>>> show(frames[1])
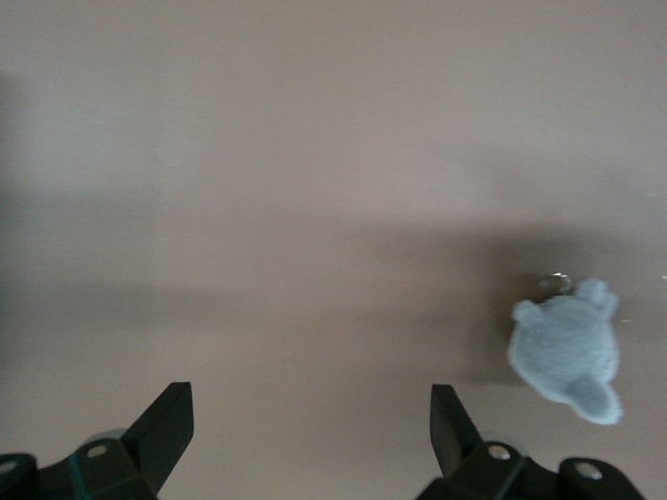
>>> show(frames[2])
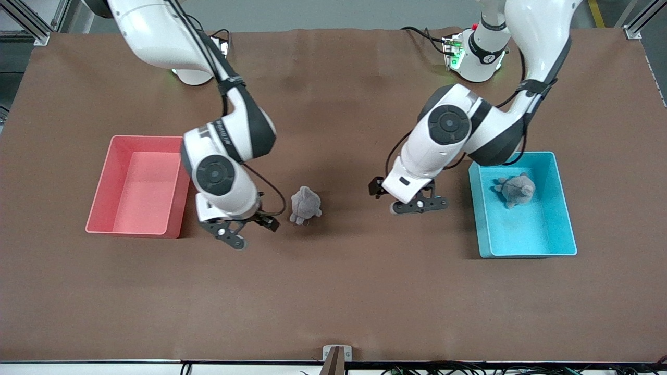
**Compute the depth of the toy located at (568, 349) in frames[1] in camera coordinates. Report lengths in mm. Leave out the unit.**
320

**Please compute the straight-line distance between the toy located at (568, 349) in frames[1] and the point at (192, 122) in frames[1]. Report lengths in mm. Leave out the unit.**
353

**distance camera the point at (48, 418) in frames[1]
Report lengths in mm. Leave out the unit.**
348

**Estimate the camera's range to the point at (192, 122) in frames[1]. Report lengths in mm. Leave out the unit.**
324

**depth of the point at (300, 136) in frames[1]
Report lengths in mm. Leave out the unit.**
335

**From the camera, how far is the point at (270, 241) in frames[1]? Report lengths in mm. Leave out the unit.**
345

